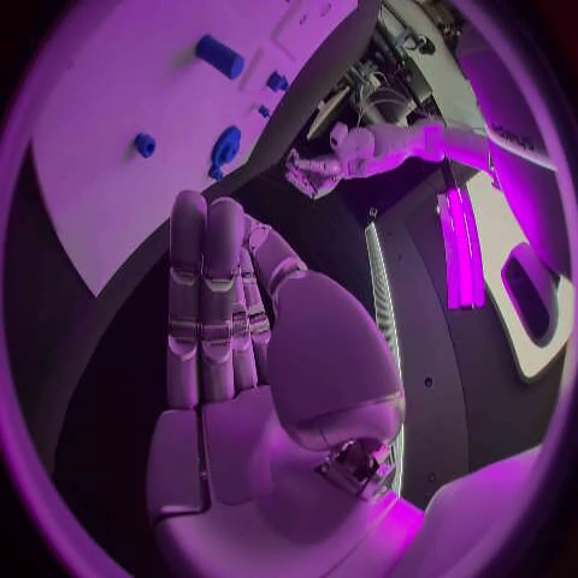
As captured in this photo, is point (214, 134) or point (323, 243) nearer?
point (214, 134)

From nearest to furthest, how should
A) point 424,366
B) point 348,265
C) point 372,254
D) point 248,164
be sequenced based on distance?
point 248,164 < point 424,366 < point 348,265 < point 372,254

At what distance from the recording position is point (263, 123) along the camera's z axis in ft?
0.87

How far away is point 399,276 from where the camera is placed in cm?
176.9

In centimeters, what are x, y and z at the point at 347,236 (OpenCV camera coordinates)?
(82.6, -55.9, 201.7)

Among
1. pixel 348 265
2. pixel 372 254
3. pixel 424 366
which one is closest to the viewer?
pixel 424 366

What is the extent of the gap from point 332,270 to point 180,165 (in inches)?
56.11

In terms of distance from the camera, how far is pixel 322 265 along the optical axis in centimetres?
135.4

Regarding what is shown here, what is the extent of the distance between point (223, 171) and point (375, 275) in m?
2.40

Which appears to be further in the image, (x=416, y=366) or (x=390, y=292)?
(x=390, y=292)

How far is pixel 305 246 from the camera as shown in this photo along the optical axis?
128.1 centimetres

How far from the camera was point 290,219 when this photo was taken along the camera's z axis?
1271 millimetres

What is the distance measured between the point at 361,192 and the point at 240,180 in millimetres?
2777

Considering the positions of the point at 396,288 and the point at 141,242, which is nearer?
the point at 141,242

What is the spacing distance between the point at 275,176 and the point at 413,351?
74.07 inches

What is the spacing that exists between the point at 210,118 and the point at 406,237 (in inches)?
97.48

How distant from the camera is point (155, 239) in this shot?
206 mm

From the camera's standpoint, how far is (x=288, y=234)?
1183mm

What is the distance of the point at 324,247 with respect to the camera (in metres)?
1.48

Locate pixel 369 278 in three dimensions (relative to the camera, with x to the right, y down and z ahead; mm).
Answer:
(1178, -116, 2096)

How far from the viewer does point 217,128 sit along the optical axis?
0.16 metres

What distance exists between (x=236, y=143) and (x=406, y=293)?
2035 millimetres

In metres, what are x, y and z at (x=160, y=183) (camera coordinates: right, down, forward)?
(-0.143, -0.097, 0.138)
